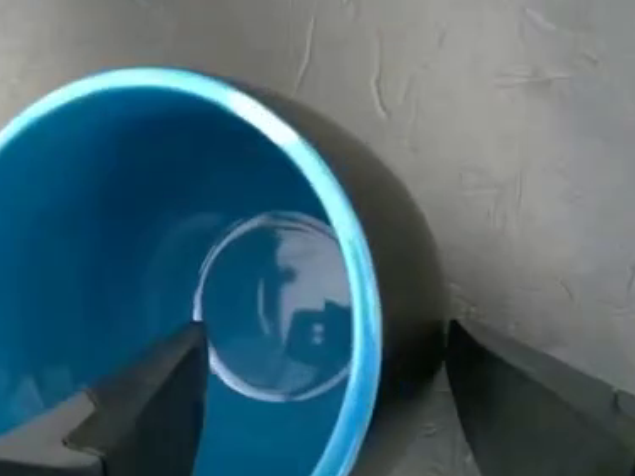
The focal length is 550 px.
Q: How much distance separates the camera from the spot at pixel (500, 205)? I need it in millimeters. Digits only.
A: 176
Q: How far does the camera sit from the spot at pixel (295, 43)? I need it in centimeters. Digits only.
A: 19.7
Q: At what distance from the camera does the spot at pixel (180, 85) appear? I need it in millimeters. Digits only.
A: 82
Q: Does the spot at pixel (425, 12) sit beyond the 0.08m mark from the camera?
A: Yes.
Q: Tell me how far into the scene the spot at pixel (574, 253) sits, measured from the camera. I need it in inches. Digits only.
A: 6.7
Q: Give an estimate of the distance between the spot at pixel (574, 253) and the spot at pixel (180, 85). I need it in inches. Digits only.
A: 5.3
